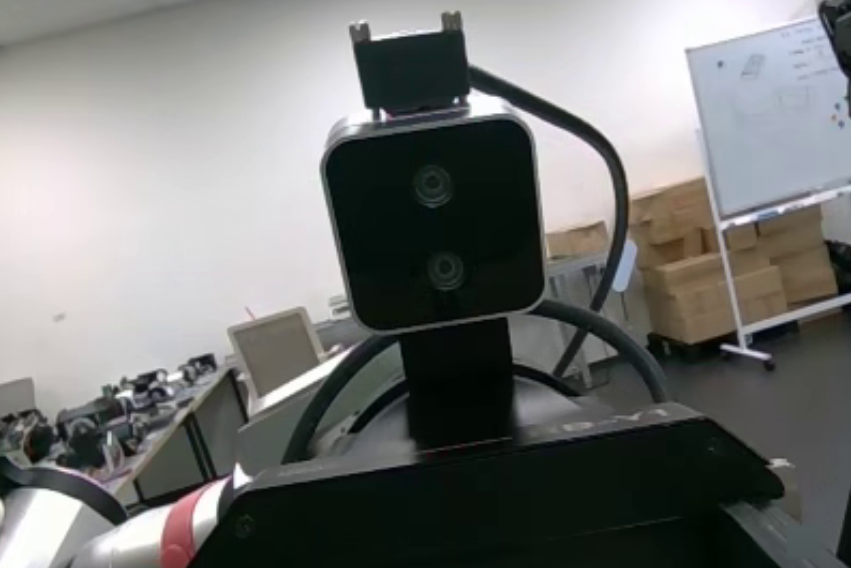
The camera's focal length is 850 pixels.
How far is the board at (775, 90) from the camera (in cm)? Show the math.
Physical size ≈ 82.7 cm
Edge pixels: (760, 32), (804, 193)
Size in the image = √((804 - 760)² + (193 - 32)²) = 167 px
Depth = focal length × physical size / size in the image = 850 × 82.7 / 167 = 420.9 cm
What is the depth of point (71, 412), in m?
3.26
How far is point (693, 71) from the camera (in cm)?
413.0
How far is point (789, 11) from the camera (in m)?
4.95
